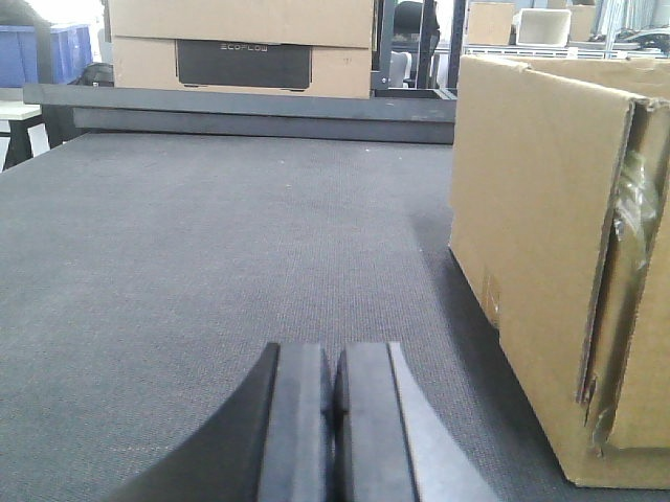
Going straight from the dark rail at (242, 110) to the surface at (574, 338) covers 84.6 centimetres.
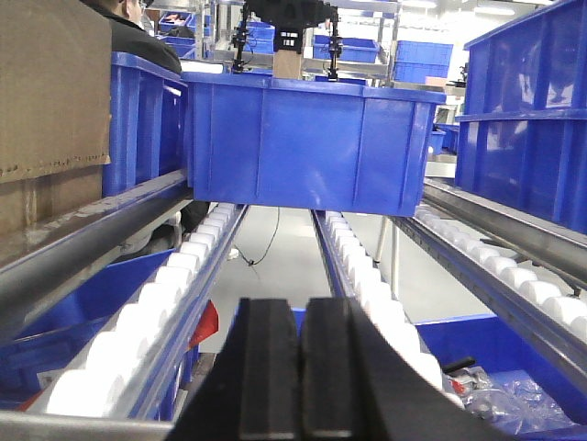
Going straight from the blue crate at (303, 138) to the surface at (45, 191) covers 32.7 centimetres.
